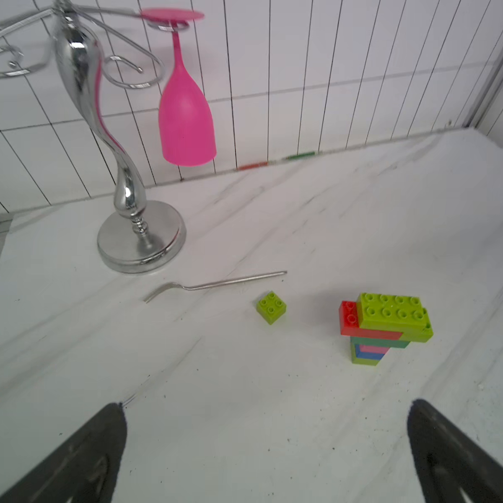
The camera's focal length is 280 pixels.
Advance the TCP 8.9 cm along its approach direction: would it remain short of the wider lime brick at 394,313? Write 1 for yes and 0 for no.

1

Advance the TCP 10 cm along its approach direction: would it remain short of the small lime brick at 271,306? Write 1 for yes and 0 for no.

1

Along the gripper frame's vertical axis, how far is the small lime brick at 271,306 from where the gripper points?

Go 158 mm down.

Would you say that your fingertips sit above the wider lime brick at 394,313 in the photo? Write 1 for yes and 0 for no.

0.

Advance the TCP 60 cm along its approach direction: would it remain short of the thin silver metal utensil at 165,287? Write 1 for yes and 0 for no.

0

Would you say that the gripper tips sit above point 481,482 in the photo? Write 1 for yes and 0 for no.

1.

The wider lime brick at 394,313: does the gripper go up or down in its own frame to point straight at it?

Move down.

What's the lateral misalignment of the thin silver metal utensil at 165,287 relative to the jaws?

That's 146 mm to the left.

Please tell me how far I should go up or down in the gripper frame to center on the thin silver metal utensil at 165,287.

Move 156 mm down.

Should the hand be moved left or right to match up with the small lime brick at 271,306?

I'd say right.

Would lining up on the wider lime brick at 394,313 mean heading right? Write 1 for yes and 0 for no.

1

